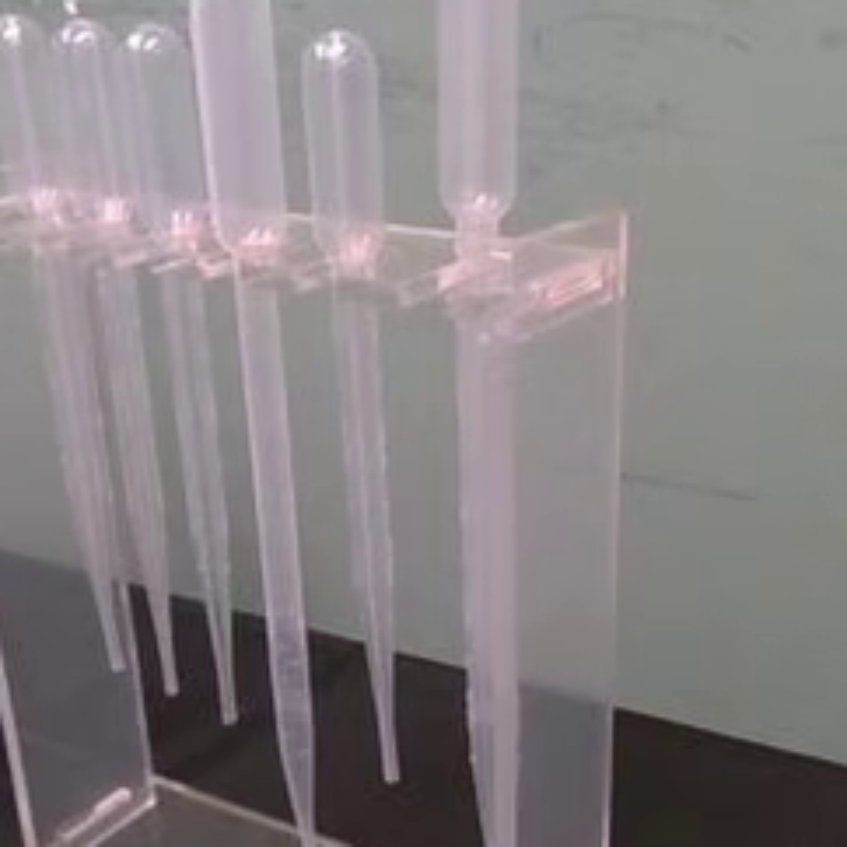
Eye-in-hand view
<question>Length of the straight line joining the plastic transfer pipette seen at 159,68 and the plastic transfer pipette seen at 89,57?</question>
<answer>24 millimeters</answer>
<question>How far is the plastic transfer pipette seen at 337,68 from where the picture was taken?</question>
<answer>244 millimeters</answer>
